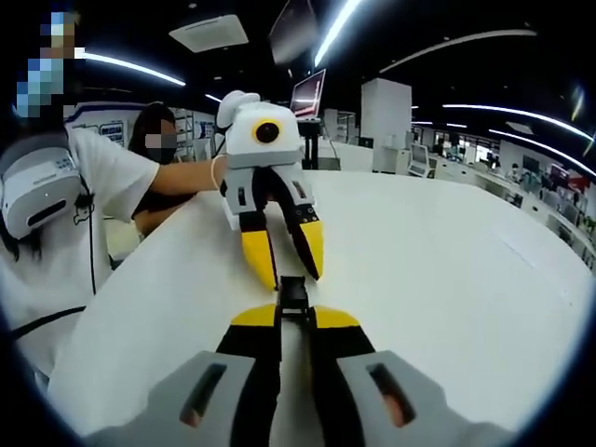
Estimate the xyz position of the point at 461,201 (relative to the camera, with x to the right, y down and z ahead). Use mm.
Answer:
(476, -59, 416)

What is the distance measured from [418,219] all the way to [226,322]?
326mm

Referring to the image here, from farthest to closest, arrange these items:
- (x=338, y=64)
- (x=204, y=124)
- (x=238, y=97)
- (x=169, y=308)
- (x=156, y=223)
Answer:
(x=204, y=124) > (x=338, y=64) > (x=156, y=223) > (x=238, y=97) > (x=169, y=308)

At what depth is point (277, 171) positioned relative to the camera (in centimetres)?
19.8

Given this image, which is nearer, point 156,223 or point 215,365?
point 215,365

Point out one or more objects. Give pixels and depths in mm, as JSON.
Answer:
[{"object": "monitor", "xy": [311, 88], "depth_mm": 767}, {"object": "buckle", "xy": [293, 293], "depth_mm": 132}, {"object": "table", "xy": [446, 279], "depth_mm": 158}]

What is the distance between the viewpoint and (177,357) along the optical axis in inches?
3.58

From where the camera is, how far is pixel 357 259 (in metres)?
0.202

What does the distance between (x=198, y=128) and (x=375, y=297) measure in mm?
6546

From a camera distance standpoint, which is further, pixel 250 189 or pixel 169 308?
pixel 250 189

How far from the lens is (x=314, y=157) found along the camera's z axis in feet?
3.337

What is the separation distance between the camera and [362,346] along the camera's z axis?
66mm

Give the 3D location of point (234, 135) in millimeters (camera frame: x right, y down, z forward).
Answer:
(-57, -78, 159)

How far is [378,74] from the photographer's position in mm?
3576

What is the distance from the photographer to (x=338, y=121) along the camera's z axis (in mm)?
5109

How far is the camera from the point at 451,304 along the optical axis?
0.129 metres

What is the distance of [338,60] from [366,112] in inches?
64.36

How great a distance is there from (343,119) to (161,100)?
517.1 centimetres
